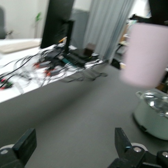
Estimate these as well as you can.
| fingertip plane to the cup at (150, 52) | 0.056 meters |
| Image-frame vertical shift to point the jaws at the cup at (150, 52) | up |
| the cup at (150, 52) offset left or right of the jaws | right by 0.113 meters |
